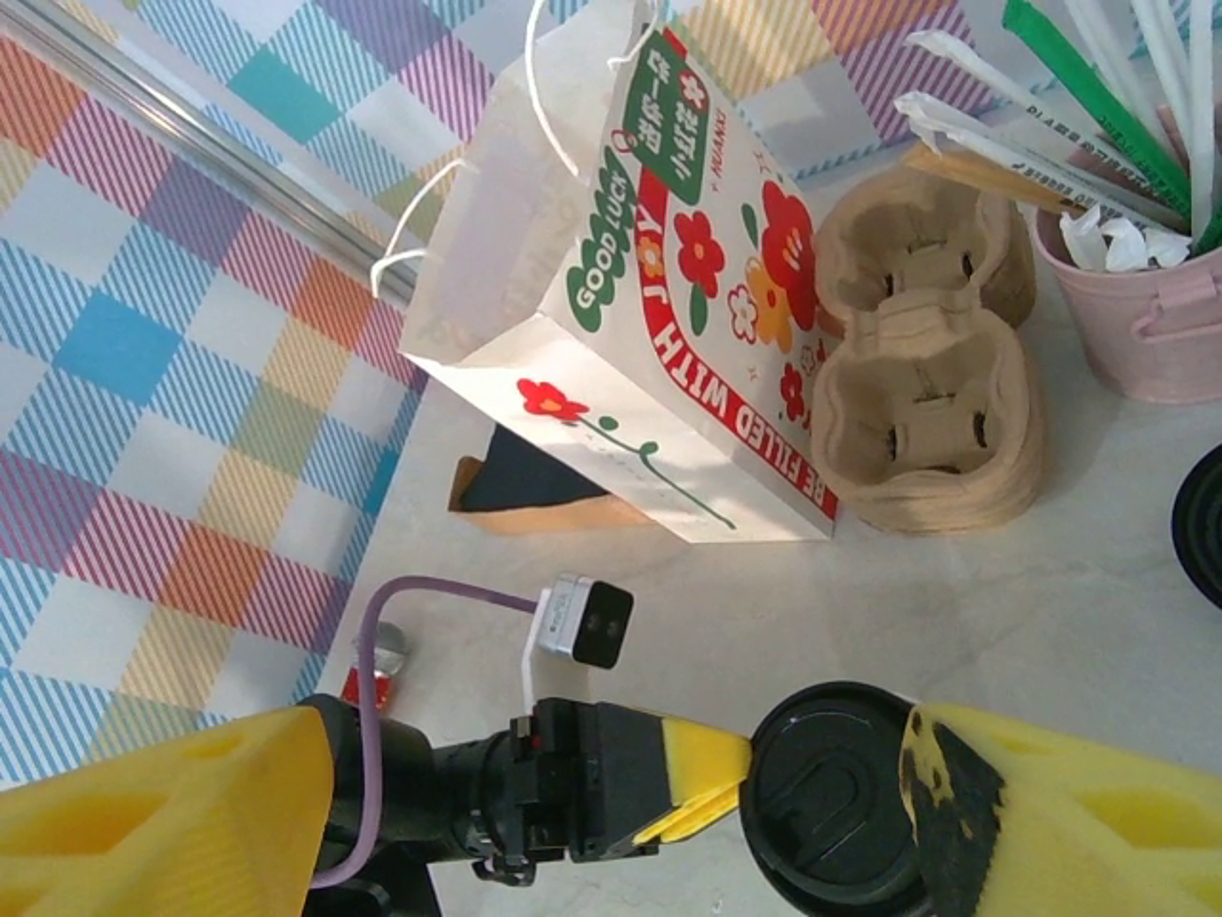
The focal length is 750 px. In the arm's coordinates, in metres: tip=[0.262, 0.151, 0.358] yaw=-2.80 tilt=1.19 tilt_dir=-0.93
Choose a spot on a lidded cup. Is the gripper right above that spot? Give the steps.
Lidded cup: at (835, 788)
Spot straight below the gripper: below the image
Error right in the image ≈ -0.060 m
Error up in the image ≈ 0.041 m
Image right, in the arm's axes = (cos(yaw), sin(yaw)) = (cos(-2.80), sin(-2.80)) = (-0.942, -0.335)
Image up, in the arm's axes = (-sin(yaw), cos(yaw)) = (0.335, -0.942)
Move = error right × image right + error up × image up = -0.060 × (-0.942, -0.335) + 0.041 × (0.335, -0.942) = (0.070, -0.019) m
New position = tip + move = (0.262, 0.151) + (0.070, -0.019) = (0.332, 0.132) m
Length of the move = √(0.070² + (-0.019)²) = 0.073 m
Lined up (within 0.02 m)? 0.073 ≥ 0.02, so no
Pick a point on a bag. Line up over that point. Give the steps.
Bag: at (611, 325)
Spot straight below the gripper: below the image
Error right in the image ≈ -0.082 m
Error up in the image ≈ 0.218 m
Image right, in the arm's axes = (cos(yaw), sin(yaw)) = (cos(-2.80), sin(-2.80)) = (-0.942, -0.335)
Image up, in the arm's axes = (-sin(yaw), cos(yaw)) = (0.335, -0.942)
Move = error right × image right + error up × image up = -0.082 × (-0.942, -0.335) + 0.218 × (0.335, -0.942) = (0.150, -0.178) m
New position = tip + move = (0.262, 0.151) + (0.150, -0.178) = (0.412, -0.027) m
Length of the move = √(0.150² + (-0.178)²) = 0.233 m
Already lined up (within 0.02 m)? 0.233 ≥ 0.02, so no
